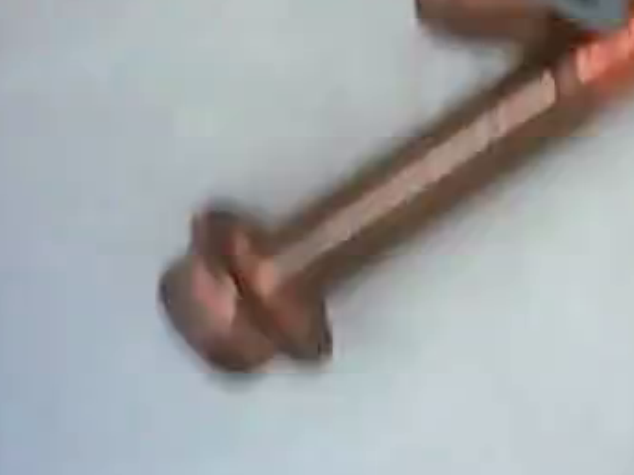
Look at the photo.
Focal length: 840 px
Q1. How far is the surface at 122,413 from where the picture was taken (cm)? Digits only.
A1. 18.1

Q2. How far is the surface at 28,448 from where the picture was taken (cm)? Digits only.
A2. 18.0

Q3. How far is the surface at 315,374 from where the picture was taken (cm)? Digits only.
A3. 18.3

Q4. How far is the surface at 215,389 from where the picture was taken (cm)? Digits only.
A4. 18.2

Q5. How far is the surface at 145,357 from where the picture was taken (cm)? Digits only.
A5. 18.5

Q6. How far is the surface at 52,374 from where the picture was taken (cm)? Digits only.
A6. 18.4

